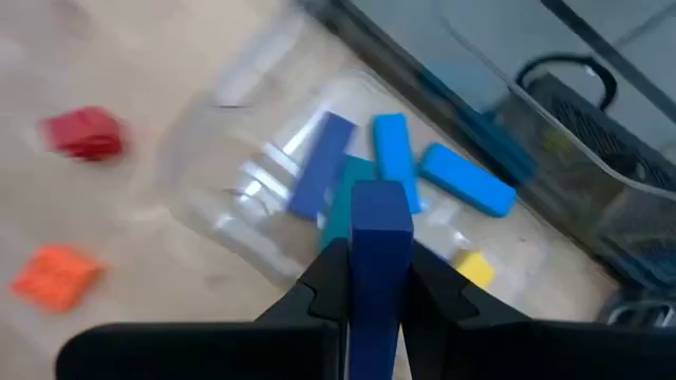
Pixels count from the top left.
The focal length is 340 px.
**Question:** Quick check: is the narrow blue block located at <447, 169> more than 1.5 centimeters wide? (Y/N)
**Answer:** Y

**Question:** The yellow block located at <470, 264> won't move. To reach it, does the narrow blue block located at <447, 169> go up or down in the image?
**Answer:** down

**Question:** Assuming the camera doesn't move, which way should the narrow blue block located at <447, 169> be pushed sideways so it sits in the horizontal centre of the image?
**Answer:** left

